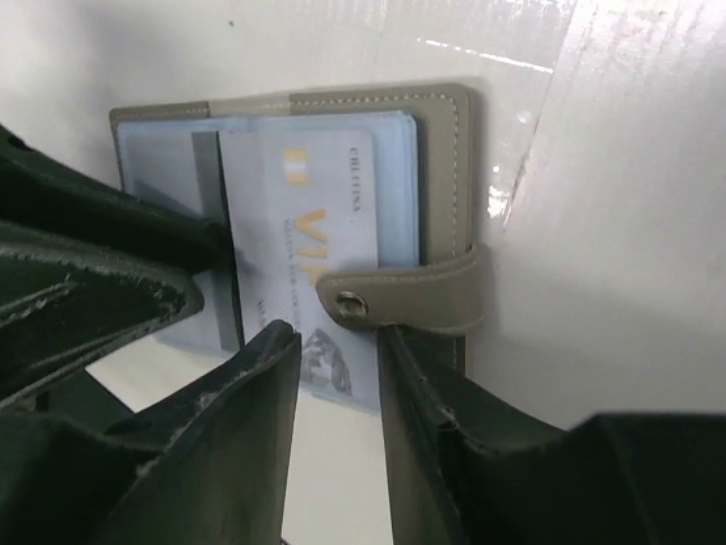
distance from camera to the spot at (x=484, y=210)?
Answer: About 14.0cm.
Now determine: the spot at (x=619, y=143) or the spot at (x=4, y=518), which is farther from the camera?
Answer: The spot at (x=619, y=143).
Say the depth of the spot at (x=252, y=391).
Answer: About 9.2cm.
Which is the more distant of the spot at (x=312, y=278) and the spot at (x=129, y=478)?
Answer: The spot at (x=312, y=278).
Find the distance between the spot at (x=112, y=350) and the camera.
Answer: About 16.2cm.
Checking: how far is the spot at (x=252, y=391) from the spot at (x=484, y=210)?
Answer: About 8.0cm.
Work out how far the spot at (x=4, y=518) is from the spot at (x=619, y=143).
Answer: About 12.7cm.
